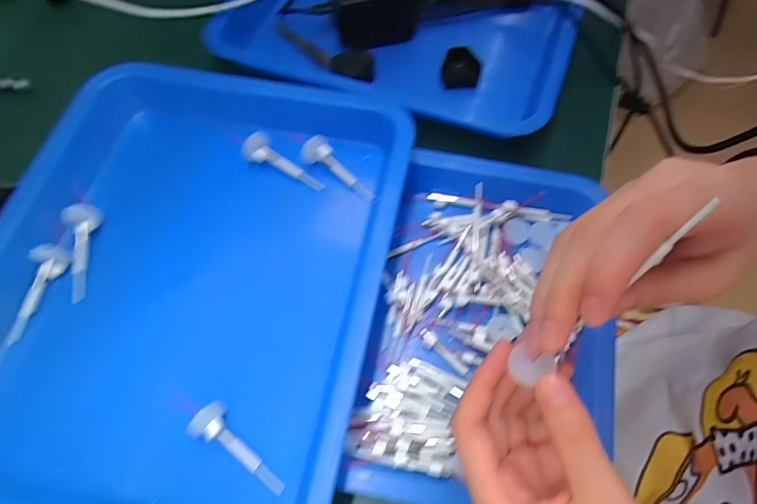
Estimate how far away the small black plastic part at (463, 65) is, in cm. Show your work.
Edges: (461, 47), (461, 89)
Physical size ~ 4.1 cm
Size in the image = 89 - 47 = 42 px
Focal length ~ 450 px
Depth = focal length * physical size / size in the image = 450 * 4.1 / 42 = 43.9 cm
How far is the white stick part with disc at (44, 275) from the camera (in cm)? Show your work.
Edges: (70, 251), (5, 346)
Physical size ~ 7.7 cm
Size in the image = sqrt((70 - 5)**2 + (346 - 251)**2) = 115 px
Depth = focal length * physical size / size in the image = 450 * 7.7 / 115 = 30.1 cm
